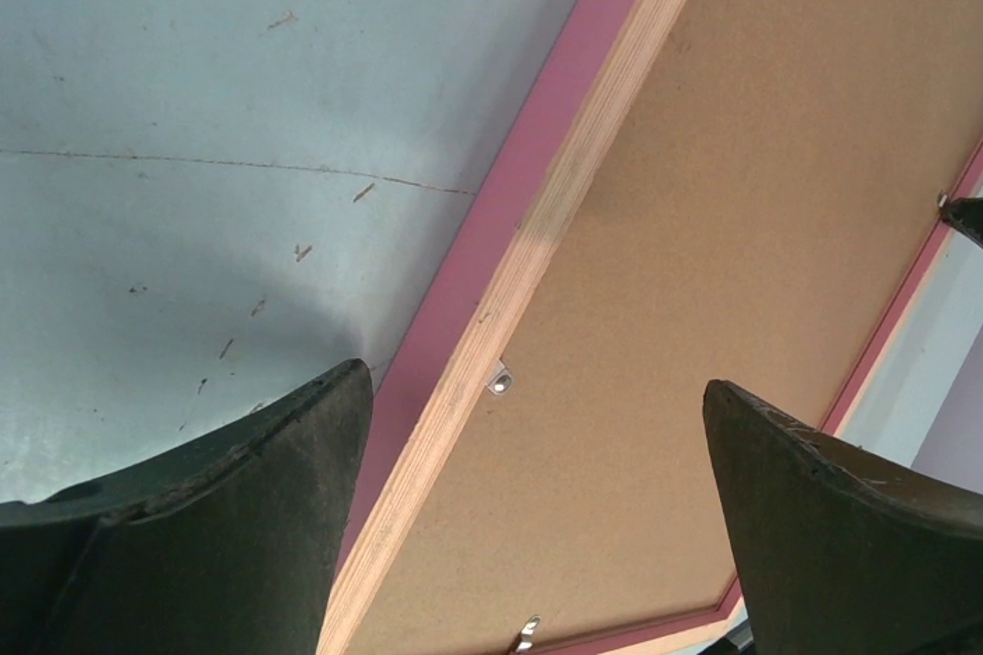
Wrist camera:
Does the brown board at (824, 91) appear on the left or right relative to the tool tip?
It's right for the brown board at (824, 91).
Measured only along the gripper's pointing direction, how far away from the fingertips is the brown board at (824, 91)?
0.150 meters ahead.
